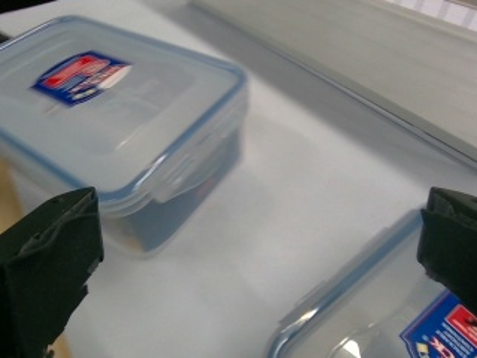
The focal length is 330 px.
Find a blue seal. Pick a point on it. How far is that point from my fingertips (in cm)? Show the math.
Where the fingertips would meet: at (256, 197), depth ≈ 11.2 cm
Blue seal: at (94, 105), depth ≈ 18.5 cm
Ahead = object depth - fingertip depth = 18.5 - 11.2 = 7.3 cm
Right of the fingertips ≈ -8.7 cm
Down from the fingertips ≈ -4.9 cm
Straight-line distance = sqrt(ahead^2 + right^2 + down^2) = sqrt(7.3^2 + (-8.7)^2 + (-4.9)^2) = 12.4 cm
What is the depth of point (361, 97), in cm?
27.4
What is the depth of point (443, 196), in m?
0.083
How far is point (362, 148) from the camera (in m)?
0.245
